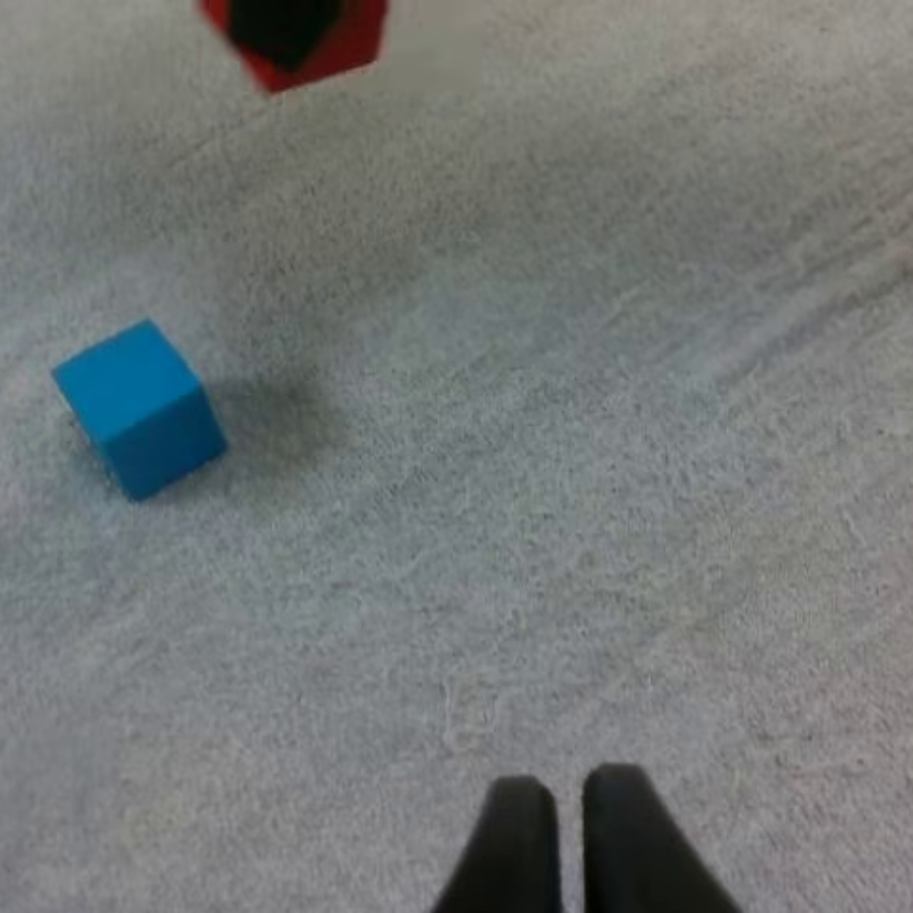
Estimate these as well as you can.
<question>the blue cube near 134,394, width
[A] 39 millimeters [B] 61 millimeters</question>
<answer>[A]</answer>
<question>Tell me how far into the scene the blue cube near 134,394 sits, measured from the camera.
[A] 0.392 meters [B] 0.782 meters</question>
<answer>[A]</answer>
